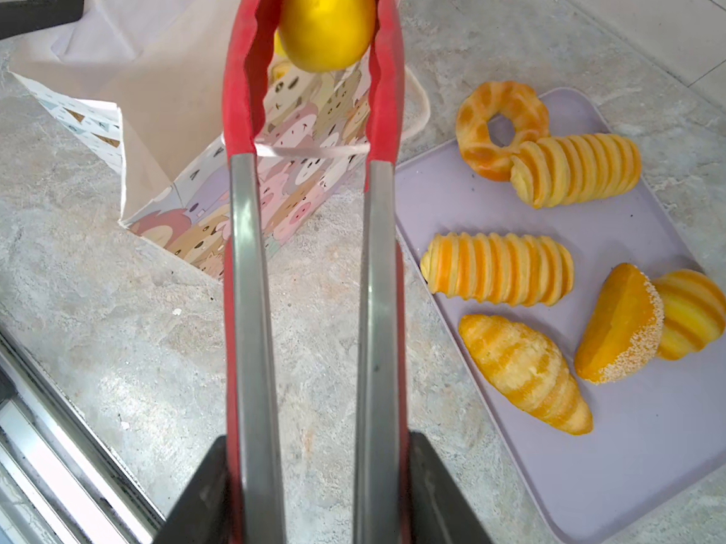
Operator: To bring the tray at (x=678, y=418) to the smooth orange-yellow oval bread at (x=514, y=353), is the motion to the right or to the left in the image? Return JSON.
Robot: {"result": "left"}
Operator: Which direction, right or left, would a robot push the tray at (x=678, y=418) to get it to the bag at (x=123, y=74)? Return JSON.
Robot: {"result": "left"}
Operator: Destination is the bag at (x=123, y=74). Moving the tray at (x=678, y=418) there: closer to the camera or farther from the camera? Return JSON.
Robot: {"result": "closer"}
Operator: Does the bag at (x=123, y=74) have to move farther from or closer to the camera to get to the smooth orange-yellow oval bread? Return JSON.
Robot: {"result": "farther"}
